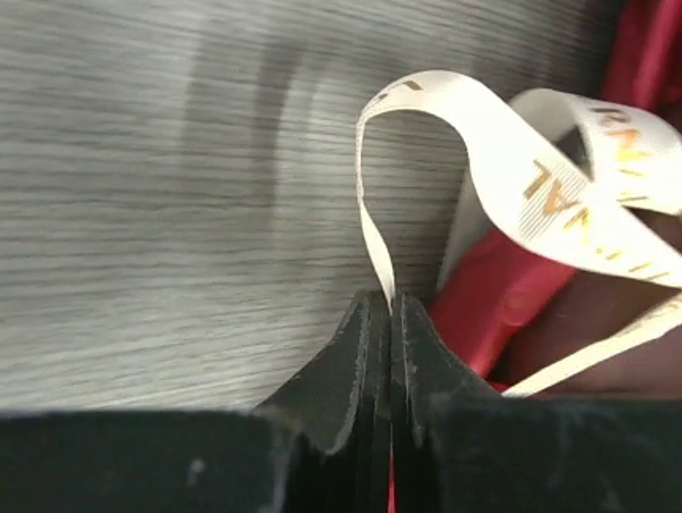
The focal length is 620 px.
Question: From the camera's point of view, is the spot at (496, 494) or the spot at (576, 70) farther away? Use a full sentence.
Answer: Of the spot at (576, 70) and the spot at (496, 494), the more remote from the camera is the spot at (576, 70).

Question: Along the viewing direction, how far away is the spot at (567, 195)? Use a full sentence.
Answer: Measured from the camera, the spot at (567, 195) is 6.2 inches away.

Question: From this vantage point, how far off is the spot at (628, 59)? Use a full sentence.
Answer: The spot at (628, 59) sits 7.9 inches from the camera.

Question: Report the depth value at the spot at (138, 98). Use a full sentence.
Answer: The estimated depth of the spot at (138, 98) from the camera is 5.4 inches.

Question: How far into the scene is the spot at (184, 60), counting from the camera? Use a full sentence.
Answer: The camera depth at the spot at (184, 60) is 5.5 inches.

Question: depth of the spot at (399, 154)
Use a full sentence.
Answer: From the lens, the spot at (399, 154) is about 7.2 inches away.

